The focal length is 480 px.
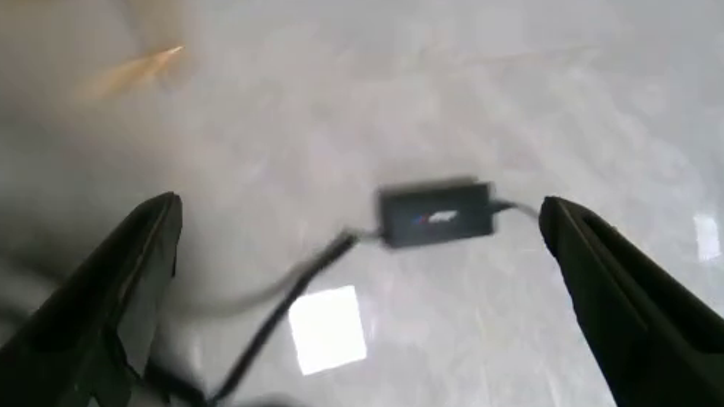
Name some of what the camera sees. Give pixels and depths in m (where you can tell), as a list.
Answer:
- small black box (432, 210): 0.866 m
- cable (288, 302)

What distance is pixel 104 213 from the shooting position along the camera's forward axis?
740 millimetres

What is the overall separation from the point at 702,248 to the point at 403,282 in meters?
0.650

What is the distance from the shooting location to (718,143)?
1054 millimetres

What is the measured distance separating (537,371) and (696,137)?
59.1 centimetres

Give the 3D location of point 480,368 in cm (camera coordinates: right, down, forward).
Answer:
(22.7, 31.9, 92.6)

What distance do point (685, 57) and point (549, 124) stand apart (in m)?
0.358

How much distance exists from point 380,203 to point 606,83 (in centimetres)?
53.5

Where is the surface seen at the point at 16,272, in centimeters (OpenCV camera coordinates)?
(-54.8, 10.8, 70.9)

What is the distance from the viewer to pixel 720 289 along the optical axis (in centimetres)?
104.0

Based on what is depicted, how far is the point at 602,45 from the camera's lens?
100.1 centimetres

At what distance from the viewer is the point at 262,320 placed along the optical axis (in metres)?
0.813

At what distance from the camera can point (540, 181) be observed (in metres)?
0.951

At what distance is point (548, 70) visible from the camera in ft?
3.173

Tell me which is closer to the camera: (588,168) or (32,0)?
(32,0)

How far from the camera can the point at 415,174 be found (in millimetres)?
889

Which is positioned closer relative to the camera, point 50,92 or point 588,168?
point 50,92
